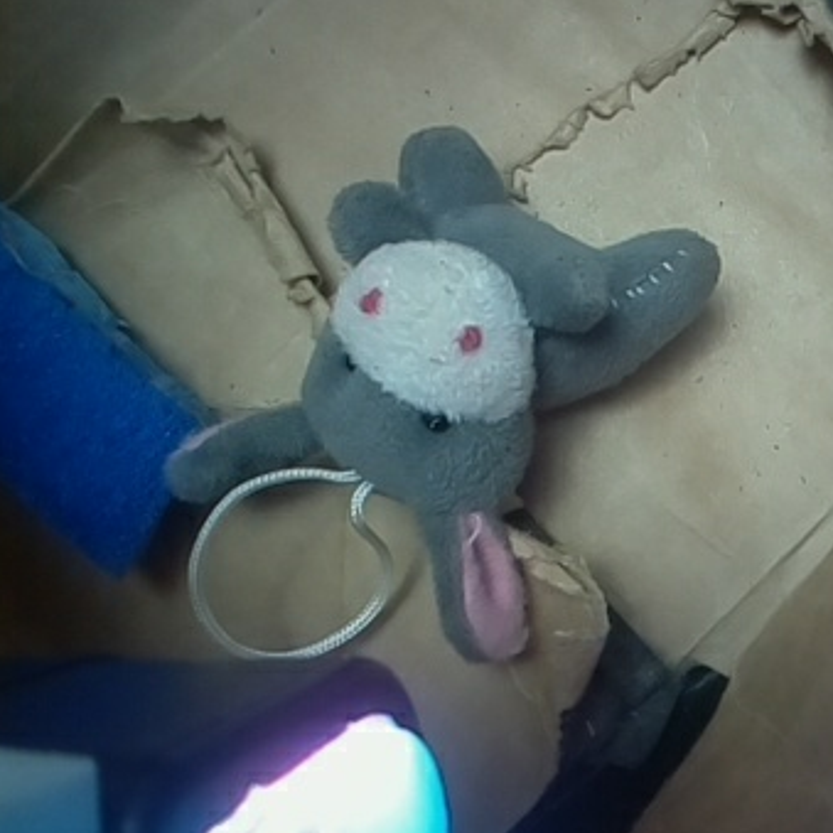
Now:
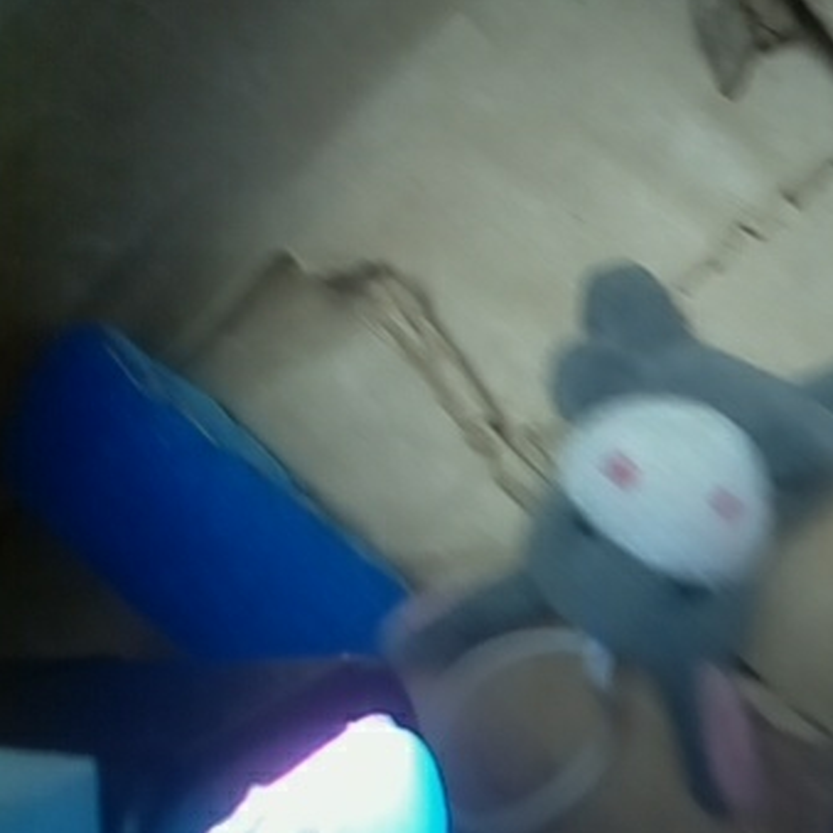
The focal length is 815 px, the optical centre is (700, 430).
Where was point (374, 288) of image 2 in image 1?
[212, 145]
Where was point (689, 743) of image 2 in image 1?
[448, 591]
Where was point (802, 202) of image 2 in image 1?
[654, 89]
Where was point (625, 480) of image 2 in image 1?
[373, 310]
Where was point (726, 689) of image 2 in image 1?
[486, 533]
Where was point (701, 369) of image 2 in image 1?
[499, 227]
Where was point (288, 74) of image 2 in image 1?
out of view
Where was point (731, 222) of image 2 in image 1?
[580, 104]
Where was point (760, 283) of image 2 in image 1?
[603, 166]
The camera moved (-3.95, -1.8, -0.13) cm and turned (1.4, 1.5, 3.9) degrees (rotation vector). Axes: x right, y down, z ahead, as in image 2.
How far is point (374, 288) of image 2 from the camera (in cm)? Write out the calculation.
Same point in image 1: (212, 145)
Lens distortion: too large to triangulate
Estimated depth: about 14.7 cm
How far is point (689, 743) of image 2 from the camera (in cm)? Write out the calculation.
Same point in image 1: (448, 591)
Lens distortion: small
With the camera's turn undone = (448, 591) rotated by (-1.4, -1.5, -3.9) degrees = (435, 631)
Disparity in x = 435 - 689 = -254 px
Pixels from centre = 435 - 700 = -265 px
Depth = (focal length * move right - pixels from centre * move ahead) / disparity = (815 * (-3.95) - (-265) * (-0.13)) / (-254) = (-3219.25 - 34.45) / (-254) = -3253.7 / (-254) = 12.8 cm
